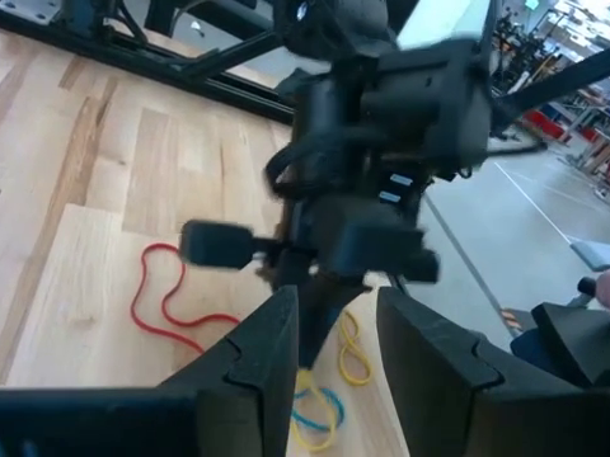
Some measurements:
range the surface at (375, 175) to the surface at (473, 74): 79 millimeters
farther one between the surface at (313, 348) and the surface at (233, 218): the surface at (233, 218)
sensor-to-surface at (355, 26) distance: 256 millimeters
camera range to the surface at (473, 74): 227 millimeters
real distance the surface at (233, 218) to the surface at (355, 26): 217 millimeters
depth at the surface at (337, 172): 264 millimeters
